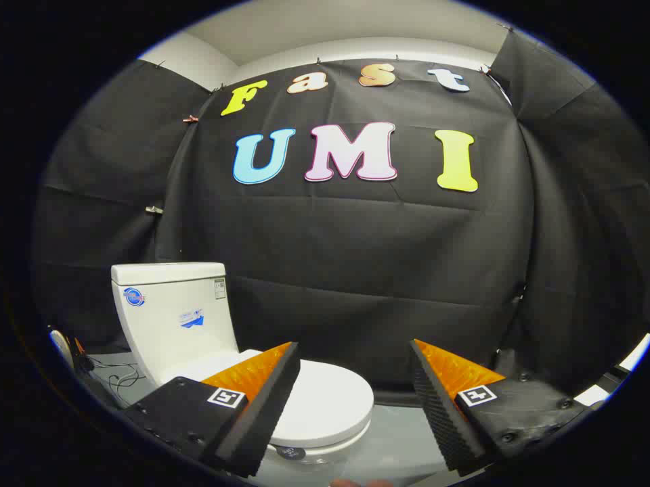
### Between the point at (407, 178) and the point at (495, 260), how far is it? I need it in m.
0.487 m.

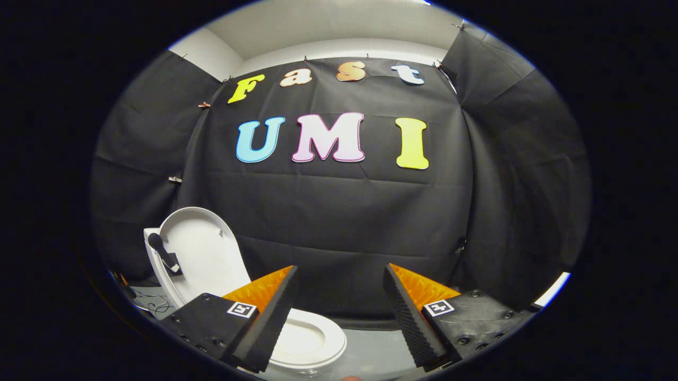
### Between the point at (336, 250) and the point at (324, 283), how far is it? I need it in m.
0.210 m.

